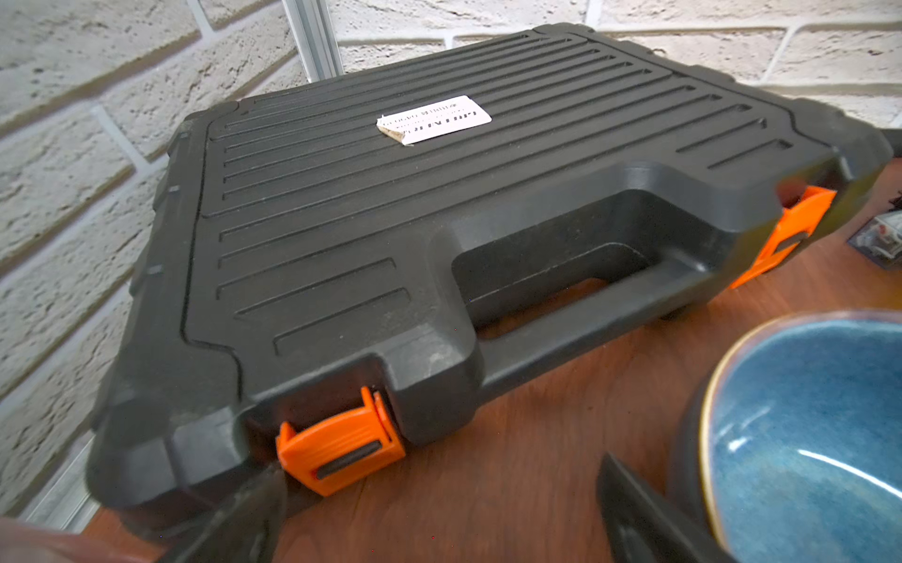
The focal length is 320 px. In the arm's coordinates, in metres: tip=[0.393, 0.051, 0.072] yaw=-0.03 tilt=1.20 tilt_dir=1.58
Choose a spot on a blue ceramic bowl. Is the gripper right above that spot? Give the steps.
Blue ceramic bowl: at (800, 429)
Going straight down, the gripper lands at: (454, 515)
Offset right in the image ≈ 0.151 m
Offset up in the image ≈ 0.025 m
Image right, in the arm's axes = (cos(yaw), sin(yaw)) = (cos(-0.03), sin(-0.03)) = (1.000, -0.030)
Image up, in the arm's axes = (-sin(yaw), cos(yaw)) = (0.030, 1.000)
Move = offset right · image right + offset up · image up = 0.151 · (1.000, -0.030) + 0.025 · (0.030, 1.000) = (0.152, 0.020) m
Target = tip + move = (0.393, 0.051) + (0.152, 0.020) = (0.545, 0.071) m
Distance to move = √(0.152² + 0.020²) = 0.153 m
Lined up (within 0.02 m)? 0.153 ≥ 0.02, so no
